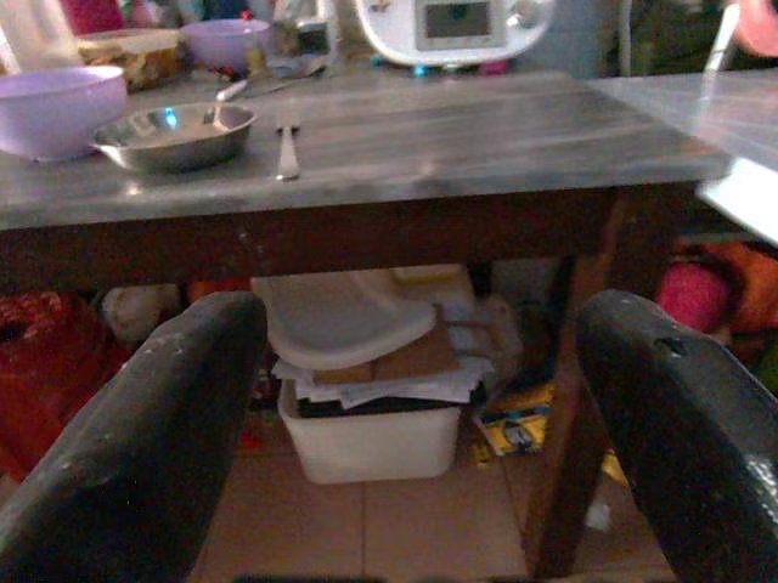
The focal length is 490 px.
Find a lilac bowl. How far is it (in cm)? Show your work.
Position in the image: (220, 43)
Edge pixels: (189, 46), (271, 46)
Span in pixels = 271 - 189 = 82 px
Physical span: about 12.4 cm
Depth = focal length * physical span / span in pixels = 490 * 12.4 / 82 = 74.1 cm
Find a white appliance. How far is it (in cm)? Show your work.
Position in the image: (433, 33)
Edge pixels: (365, 32), (545, 32)
Span in pixels = 545 - 365 = 180 px
Physical span: about 24.6 cm
Depth = focal length * physical span / span in pixels = 490 * 24.6 / 180 = 67.0 cm
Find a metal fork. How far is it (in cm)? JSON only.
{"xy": [287, 115], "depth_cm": 53.8}
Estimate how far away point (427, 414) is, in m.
0.830
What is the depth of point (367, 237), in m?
0.416
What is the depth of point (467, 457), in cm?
98.7
